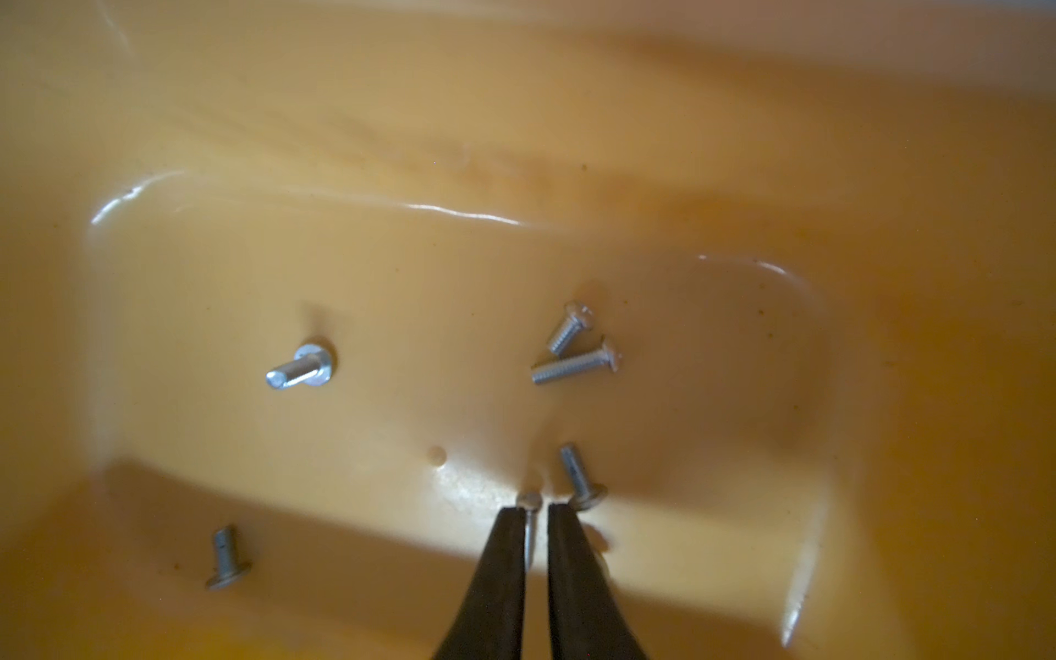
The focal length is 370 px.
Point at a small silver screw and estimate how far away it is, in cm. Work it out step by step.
Location: (555, 369)
Edge pixels: (541, 384), (616, 350)
Size in pixels = sqrt((616 - 541)^2 + (384 - 350)^2) = 82 px
Physical size: about 2.1 cm
Depth = focal length * physical size / size in pixels = 370 * 2.1 / 82 = 9.5 cm
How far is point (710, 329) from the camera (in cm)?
9.3
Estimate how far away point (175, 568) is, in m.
0.12
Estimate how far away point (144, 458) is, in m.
0.12
